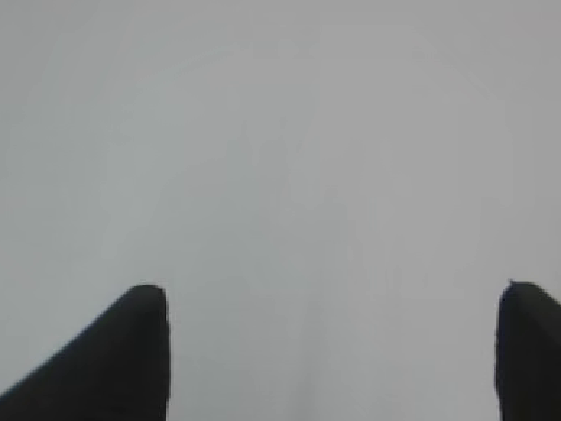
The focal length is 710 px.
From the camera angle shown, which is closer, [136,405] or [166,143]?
[136,405]

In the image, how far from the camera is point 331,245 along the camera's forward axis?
1.282 ft

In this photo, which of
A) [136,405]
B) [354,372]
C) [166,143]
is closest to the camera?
[136,405]

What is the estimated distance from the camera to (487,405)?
338mm

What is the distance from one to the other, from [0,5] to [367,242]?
32.7 cm

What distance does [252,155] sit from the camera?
16.89 inches

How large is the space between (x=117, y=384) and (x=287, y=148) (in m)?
0.343

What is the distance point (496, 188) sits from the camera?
1.334 ft

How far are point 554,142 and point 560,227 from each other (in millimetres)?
62

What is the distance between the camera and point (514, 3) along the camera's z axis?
0.501 m

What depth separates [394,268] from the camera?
381mm

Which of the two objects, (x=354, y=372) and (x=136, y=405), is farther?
(x=354, y=372)

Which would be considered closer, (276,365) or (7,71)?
(276,365)

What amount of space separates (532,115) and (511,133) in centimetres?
2.3

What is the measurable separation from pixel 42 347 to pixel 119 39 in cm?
22.3

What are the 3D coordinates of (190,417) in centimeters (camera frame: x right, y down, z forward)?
(-4.2, 9.5, 34.5)

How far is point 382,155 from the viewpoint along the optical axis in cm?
42.4

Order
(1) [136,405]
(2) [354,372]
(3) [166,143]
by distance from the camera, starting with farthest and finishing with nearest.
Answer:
(3) [166,143] > (2) [354,372] > (1) [136,405]

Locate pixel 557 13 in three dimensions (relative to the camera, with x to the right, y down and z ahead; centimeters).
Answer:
(19.9, -14.1, 49.3)

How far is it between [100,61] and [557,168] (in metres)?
0.303

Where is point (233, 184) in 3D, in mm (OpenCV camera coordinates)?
(-27, -15, 417)

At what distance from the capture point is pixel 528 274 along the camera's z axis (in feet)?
1.229

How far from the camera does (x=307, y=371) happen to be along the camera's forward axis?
35.3 cm
